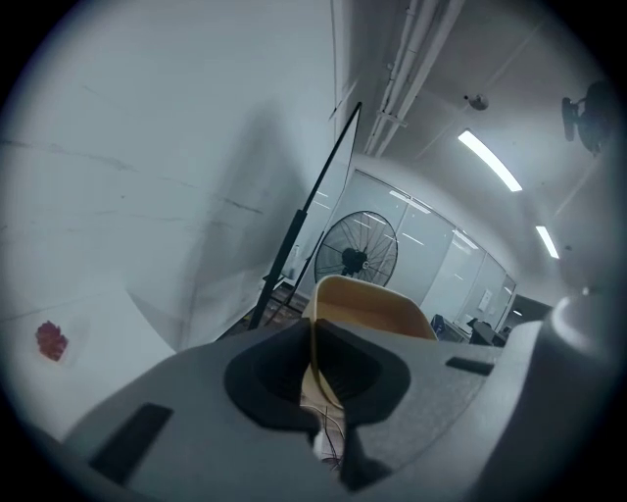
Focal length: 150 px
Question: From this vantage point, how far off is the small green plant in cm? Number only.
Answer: not in the image

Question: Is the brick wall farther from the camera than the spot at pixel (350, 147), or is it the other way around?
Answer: not visible

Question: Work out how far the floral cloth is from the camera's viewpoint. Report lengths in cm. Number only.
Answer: not in frame

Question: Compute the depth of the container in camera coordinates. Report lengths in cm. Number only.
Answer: 15.8

